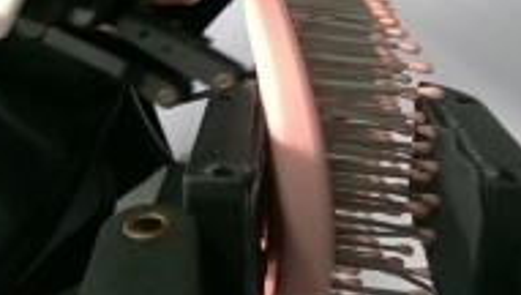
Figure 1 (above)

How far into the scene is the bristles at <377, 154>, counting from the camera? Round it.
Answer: 10 centimetres
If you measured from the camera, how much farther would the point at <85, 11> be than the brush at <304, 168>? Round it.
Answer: 12 centimetres
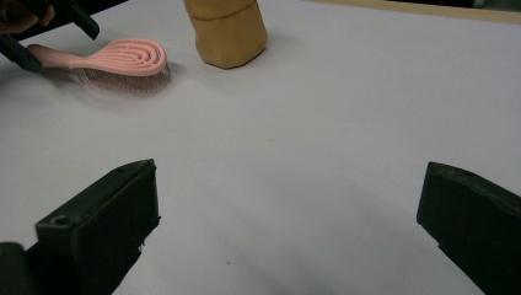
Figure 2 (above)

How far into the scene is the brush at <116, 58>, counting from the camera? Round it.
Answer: 29 centimetres
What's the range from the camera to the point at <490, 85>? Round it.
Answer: 23 centimetres
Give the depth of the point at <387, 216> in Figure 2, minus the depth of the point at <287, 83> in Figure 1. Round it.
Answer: 7 centimetres
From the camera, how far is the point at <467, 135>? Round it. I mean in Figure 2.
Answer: 19 centimetres
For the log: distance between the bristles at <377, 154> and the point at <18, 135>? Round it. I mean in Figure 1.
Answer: 28 centimetres
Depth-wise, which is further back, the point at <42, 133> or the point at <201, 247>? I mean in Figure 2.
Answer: The point at <42, 133>
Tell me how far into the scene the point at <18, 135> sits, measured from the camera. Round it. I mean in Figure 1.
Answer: 33 centimetres
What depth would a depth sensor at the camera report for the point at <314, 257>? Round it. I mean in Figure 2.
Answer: 15 centimetres
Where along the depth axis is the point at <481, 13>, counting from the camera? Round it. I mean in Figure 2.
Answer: 35 centimetres
